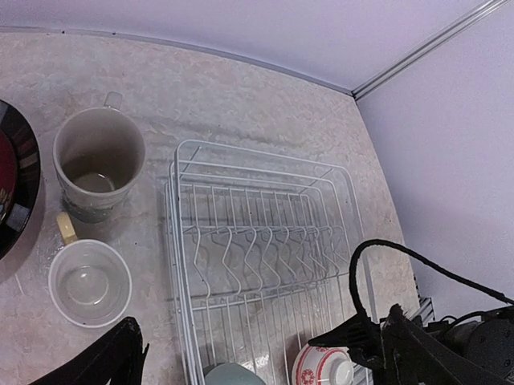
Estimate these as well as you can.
**Question:** Which side, right or left, should the arm veer to deliberately nudge the tall mug?
**Answer:** Left.

**Question:** To spot the tall mug near the end of an edge-to-edge sweep of the photo, should the sweep begin at the left or right edge?
**Answer:** Right.

